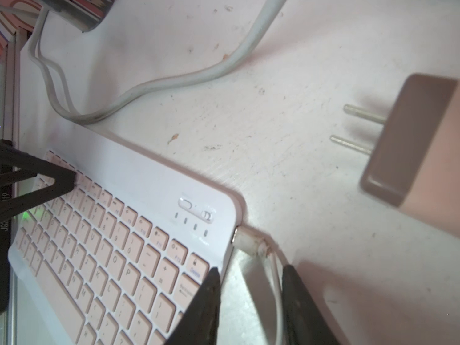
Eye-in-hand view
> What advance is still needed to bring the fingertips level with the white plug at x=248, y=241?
12 millimetres.
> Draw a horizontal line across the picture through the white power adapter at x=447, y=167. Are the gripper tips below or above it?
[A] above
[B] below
[B] below
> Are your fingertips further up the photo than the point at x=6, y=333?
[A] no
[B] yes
[B] yes
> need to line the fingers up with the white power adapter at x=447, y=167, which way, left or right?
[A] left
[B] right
[B] right
